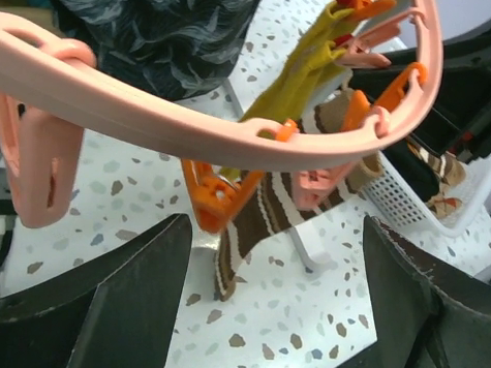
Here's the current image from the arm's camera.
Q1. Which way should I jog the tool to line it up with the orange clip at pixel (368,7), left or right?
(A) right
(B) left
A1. A

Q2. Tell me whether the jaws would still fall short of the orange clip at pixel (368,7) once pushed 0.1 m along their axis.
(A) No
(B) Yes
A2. B

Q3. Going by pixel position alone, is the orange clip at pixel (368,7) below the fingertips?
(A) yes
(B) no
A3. B

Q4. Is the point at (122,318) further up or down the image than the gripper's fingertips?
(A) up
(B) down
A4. B

